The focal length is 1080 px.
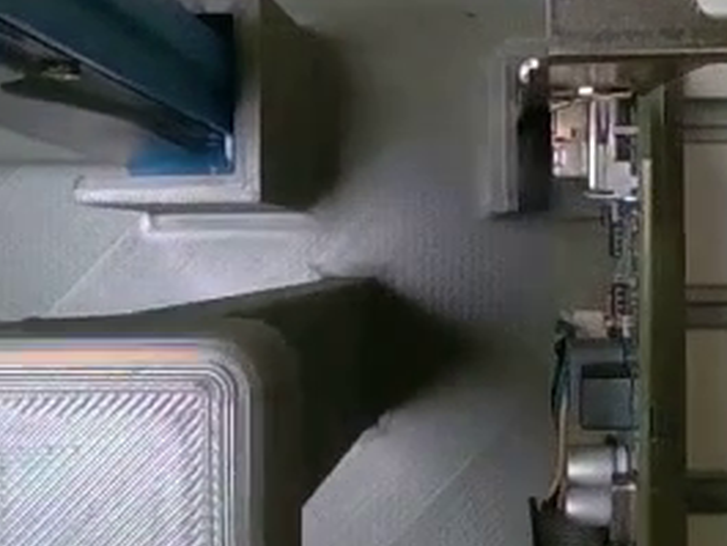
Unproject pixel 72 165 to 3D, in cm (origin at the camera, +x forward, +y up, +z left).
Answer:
(22.3, 2.1, 5.7)

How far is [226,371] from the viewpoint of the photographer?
0.082 metres

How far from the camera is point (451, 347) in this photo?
21.7 centimetres

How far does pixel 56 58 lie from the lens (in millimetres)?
123

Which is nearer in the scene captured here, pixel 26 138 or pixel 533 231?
pixel 26 138

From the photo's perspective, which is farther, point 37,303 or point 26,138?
point 37,303

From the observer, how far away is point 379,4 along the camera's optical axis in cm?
21.9

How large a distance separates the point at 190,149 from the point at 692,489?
0.393 ft

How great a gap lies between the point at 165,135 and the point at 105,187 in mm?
31

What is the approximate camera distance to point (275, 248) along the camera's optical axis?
0.728 ft

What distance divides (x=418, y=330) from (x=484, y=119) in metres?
0.044

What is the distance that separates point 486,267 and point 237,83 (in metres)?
0.064

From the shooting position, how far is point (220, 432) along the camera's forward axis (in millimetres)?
81

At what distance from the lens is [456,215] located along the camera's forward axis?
0.216m

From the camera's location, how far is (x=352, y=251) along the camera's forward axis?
22.0 cm

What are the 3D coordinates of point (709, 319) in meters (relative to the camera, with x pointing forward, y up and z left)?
(0.214, -0.010, -0.070)

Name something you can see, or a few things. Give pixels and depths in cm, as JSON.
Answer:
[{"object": "grey printed holder", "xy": [399, 401], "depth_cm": 21.9}, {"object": "thin green gpu", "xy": [662, 347], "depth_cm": 13.1}]
